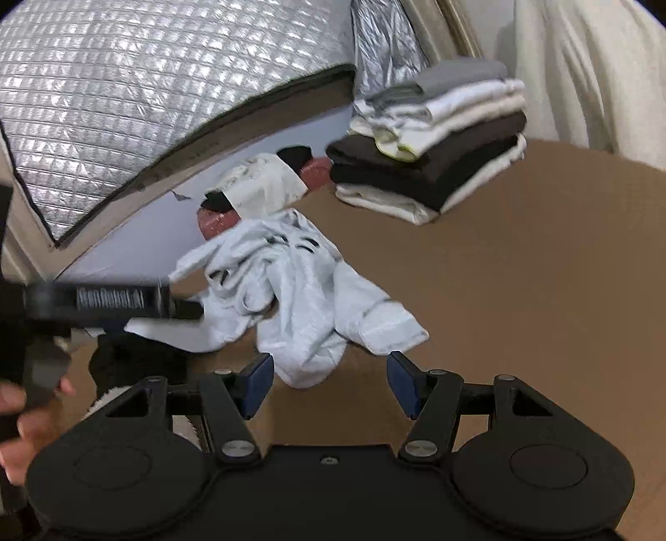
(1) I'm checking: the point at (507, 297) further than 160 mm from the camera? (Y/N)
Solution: Y
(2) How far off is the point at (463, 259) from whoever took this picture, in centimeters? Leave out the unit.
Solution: 41.3
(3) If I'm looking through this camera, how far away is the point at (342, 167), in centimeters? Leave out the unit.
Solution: 59.8
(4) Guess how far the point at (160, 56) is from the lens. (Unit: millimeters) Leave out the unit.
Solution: 691
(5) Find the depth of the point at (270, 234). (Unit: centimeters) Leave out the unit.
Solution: 46.8
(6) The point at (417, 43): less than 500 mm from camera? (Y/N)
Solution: N
